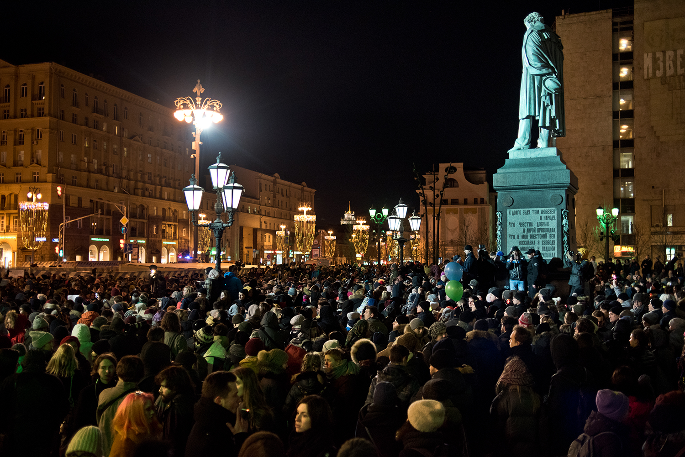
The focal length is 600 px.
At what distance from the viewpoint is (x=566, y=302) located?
13.6 m

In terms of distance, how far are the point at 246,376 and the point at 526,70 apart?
543 inches

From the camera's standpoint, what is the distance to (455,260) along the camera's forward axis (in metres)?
15.7

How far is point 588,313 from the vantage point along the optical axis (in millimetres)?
9859

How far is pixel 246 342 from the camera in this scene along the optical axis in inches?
303

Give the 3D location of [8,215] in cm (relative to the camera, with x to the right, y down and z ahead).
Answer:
(-3791, -150, 6862)

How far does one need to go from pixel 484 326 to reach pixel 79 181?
7461 centimetres

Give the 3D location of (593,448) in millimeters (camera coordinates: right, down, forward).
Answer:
(1785, 1559, 4293)

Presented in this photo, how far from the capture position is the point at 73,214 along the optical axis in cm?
7181

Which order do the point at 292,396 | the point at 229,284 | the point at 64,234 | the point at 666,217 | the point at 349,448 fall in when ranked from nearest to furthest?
1. the point at 349,448
2. the point at 292,396
3. the point at 229,284
4. the point at 666,217
5. the point at 64,234

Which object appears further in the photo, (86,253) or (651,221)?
(86,253)

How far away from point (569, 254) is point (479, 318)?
6623 millimetres

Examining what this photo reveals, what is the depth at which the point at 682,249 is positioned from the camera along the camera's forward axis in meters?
56.8

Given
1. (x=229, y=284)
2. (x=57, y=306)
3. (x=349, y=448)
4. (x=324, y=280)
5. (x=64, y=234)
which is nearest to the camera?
(x=349, y=448)

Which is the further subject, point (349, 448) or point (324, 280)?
point (324, 280)

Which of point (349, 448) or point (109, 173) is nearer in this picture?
point (349, 448)

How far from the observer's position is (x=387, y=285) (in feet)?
59.0

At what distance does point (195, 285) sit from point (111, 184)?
215 ft

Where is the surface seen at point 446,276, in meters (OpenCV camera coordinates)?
(2.43, 1.13, 14.11)

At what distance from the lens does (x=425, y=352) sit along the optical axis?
20.8 feet

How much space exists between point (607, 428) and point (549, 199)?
11.7m

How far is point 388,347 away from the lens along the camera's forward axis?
7.29 metres

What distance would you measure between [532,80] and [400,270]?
7.39m
